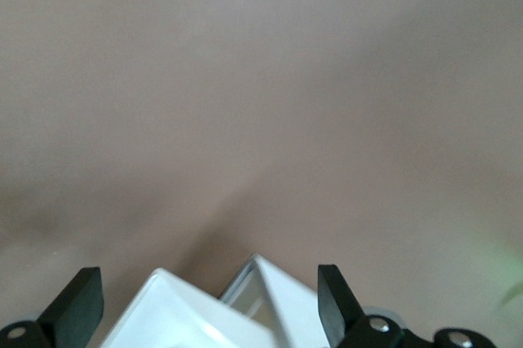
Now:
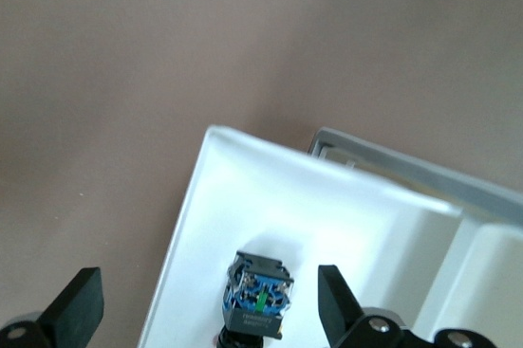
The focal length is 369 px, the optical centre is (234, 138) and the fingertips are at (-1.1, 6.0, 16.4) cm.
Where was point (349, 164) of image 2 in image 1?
[252, 310]
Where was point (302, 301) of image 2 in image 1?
out of view
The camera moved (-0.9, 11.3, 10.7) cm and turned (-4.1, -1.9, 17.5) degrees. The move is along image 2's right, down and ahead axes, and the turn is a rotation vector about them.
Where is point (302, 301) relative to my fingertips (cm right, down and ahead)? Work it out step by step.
In image 1: out of view, so can't triangulate
Depth by eye ≈ 25.2 cm
Right of the camera = (x − centre x) × depth / focal length = (302 − 234) × 25.2 / 369 = 4.6 cm
Down from the camera = (y − centre y) × depth / focal length = (301 − 138) × 25.2 / 369 = 11.1 cm
Offset = (right, down, depth) − fingertips = (4.6, 11.1, 25.2) − (-1.1, 6.0, 16.4) = (5.7, 5.1, 8.8) cm
Between the fingers? no
